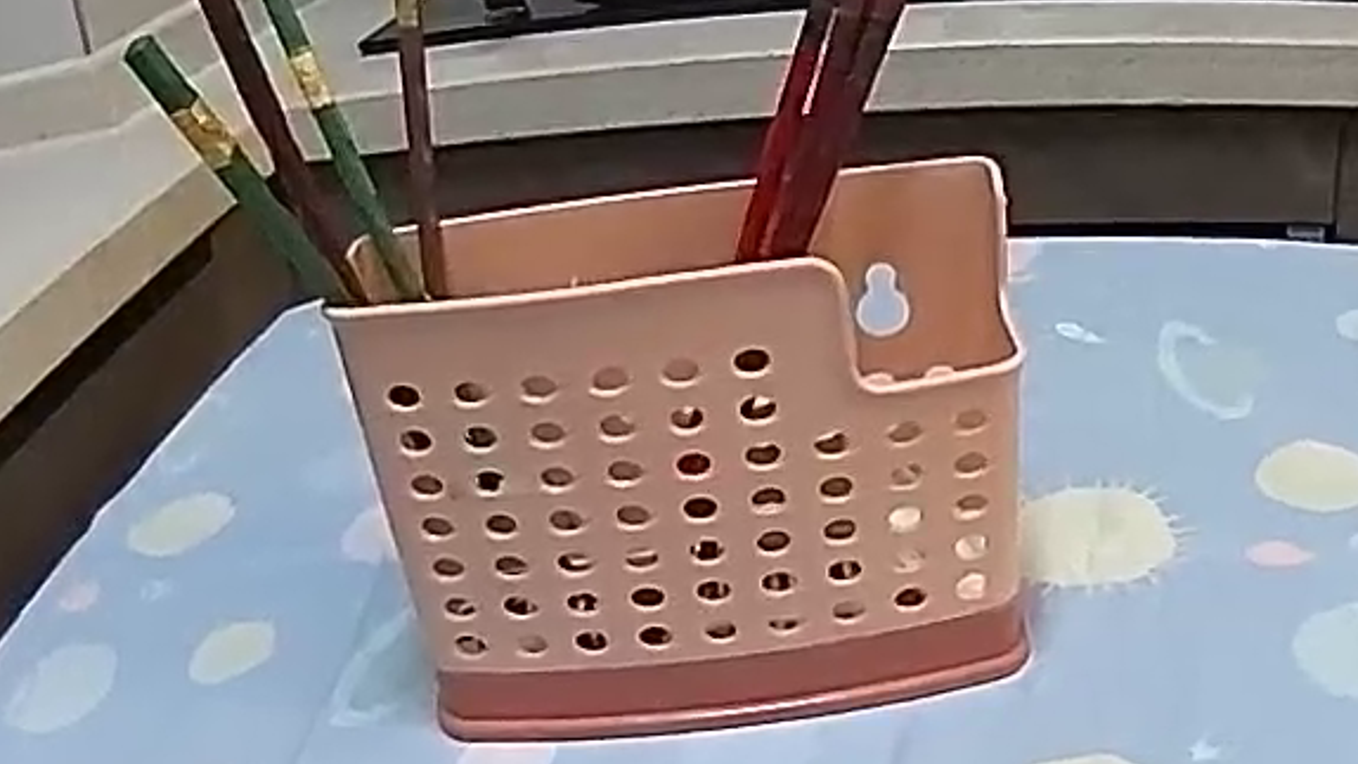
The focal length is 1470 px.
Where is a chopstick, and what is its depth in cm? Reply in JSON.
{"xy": [292, 249], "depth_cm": 33.9}
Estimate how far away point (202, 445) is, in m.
0.605
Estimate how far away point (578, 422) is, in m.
0.355
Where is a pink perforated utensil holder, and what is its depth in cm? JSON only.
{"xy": [673, 486], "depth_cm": 36.9}
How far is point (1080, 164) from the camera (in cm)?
86.2
